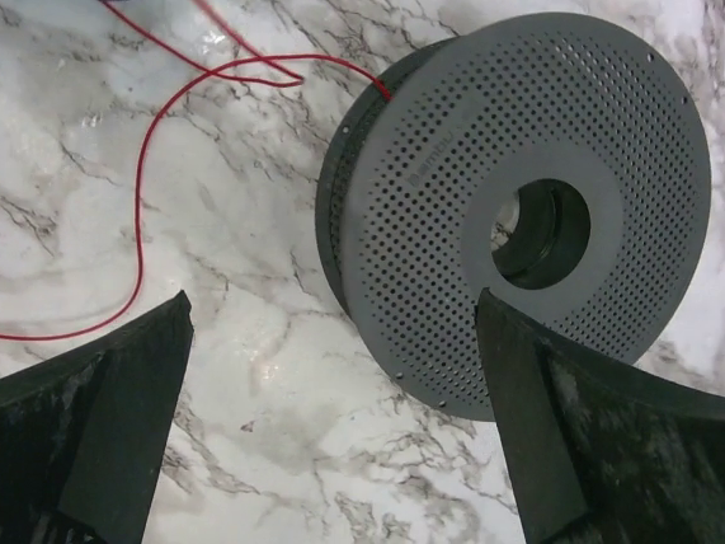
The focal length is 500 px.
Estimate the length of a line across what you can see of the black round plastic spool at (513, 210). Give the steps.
Actual size ~ 20.8 cm
Edges: (330, 285), (703, 133)
Apparent size = sqrt((703 - 330)**2 + (285 - 133)**2) = 403 px
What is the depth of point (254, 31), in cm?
24.7
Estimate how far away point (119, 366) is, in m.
0.103
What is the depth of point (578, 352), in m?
0.097
